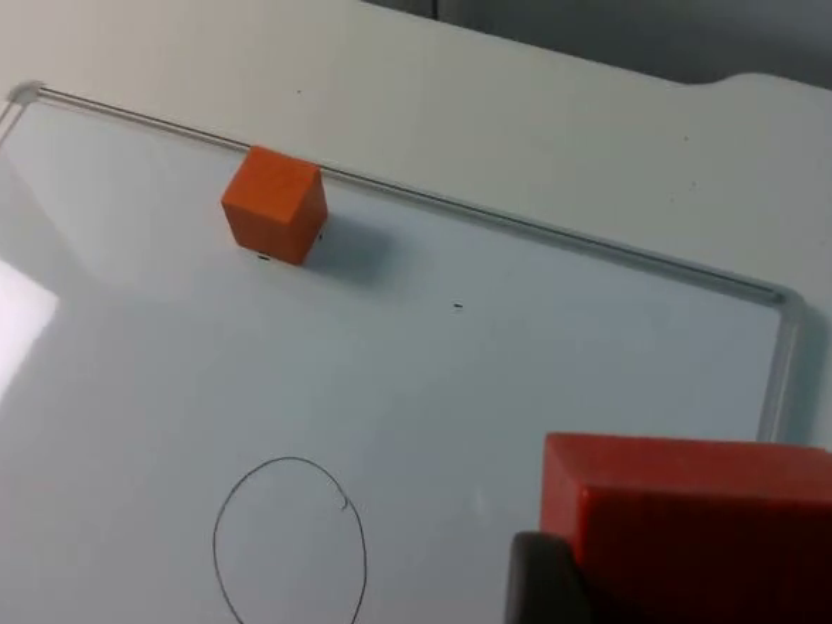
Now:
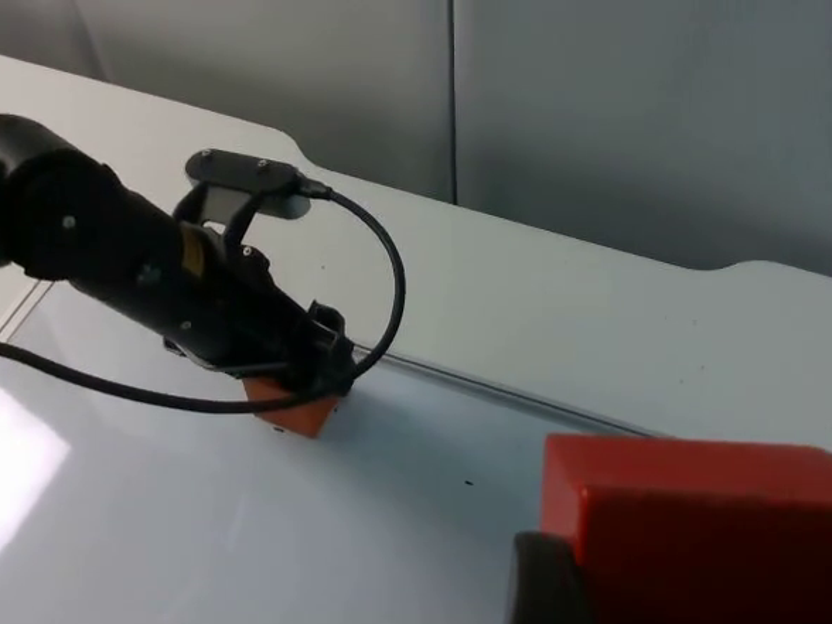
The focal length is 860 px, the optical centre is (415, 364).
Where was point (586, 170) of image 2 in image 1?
out of view
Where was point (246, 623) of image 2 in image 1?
[244, 442]
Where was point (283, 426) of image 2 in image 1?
[268, 255]
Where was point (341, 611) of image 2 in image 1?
[336, 429]
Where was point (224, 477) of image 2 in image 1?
[212, 306]
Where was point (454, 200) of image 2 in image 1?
[437, 16]
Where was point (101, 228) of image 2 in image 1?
moved
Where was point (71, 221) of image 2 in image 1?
moved
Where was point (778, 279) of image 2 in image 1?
[774, 89]
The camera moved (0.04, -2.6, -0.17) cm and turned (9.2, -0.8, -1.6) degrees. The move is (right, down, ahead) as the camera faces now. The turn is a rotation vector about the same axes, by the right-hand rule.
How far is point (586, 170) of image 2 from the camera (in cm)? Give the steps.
Same point in image 1: out of view, so can't triangulate
Depth: about 71.2 cm
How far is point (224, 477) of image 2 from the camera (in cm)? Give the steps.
Same point in image 1: (212, 306)
Lens distortion: small
Without the rotation = (212, 306) rotated by (-9.2, 0.8, 1.6) degrees = (224, 439)
Shift in y = 439 - 477 = -38 px
Pixels from centre = 439 - 364 = 75 px
Depth = (focal length * move down - pixels from centre * move ahead) / shift = (860 * (-2.6) - 75 * (-0.17)) / (-38) = (-2236 - (-12.75)) / (-38) = -2223.25 / (-38) = 58.5 cm
